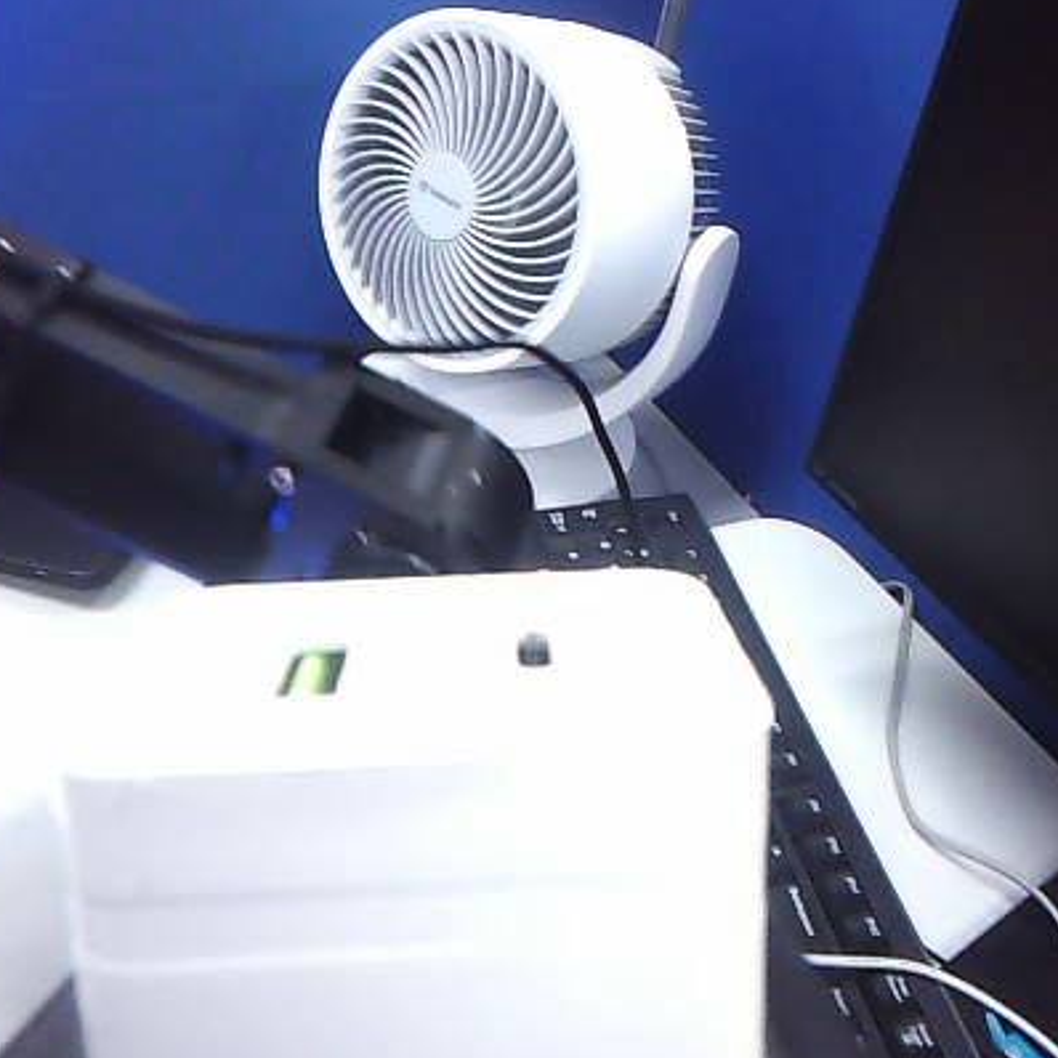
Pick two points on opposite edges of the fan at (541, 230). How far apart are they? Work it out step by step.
Physical span ≈ 25.6 cm
Endpoints: (351, 72), (695, 357)
Apparent span = √((695 - 351)² + (357 - 72)²) = 447 px
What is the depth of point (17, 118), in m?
0.68
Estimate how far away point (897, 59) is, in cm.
67.9
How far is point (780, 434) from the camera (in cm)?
80.7
